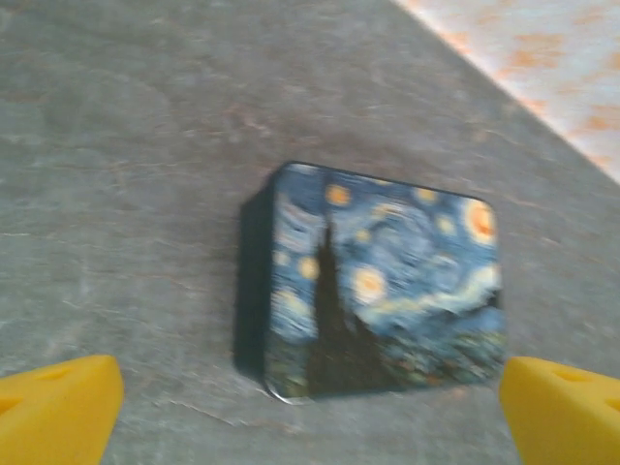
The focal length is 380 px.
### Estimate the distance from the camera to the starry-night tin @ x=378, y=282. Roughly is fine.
approx. 0.22 m

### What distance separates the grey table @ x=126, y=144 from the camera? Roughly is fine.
approx. 0.25 m

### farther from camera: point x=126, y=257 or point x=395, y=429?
point x=395, y=429

